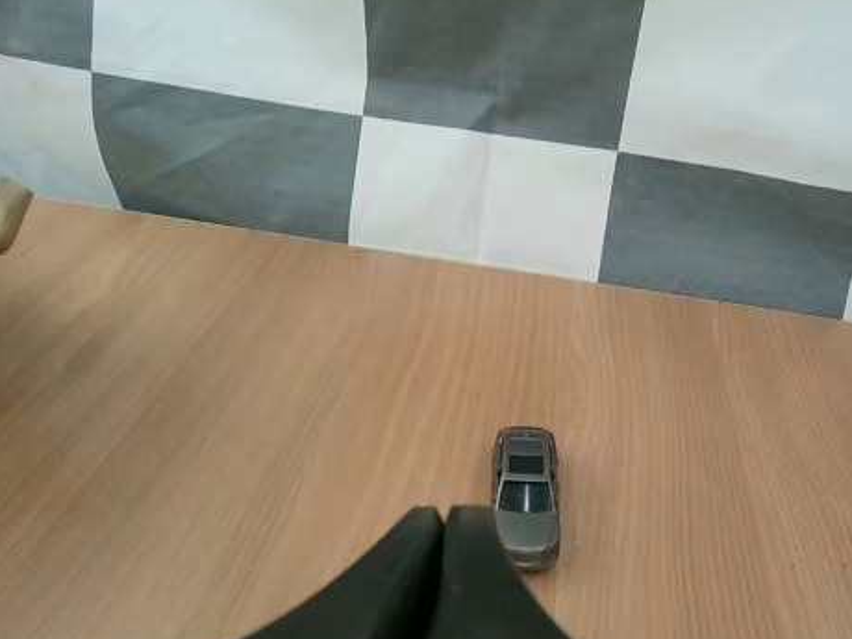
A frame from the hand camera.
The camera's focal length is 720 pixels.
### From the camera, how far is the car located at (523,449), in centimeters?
Approximately 28.7 cm.

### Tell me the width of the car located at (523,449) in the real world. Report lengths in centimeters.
Approximately 2.4 cm.

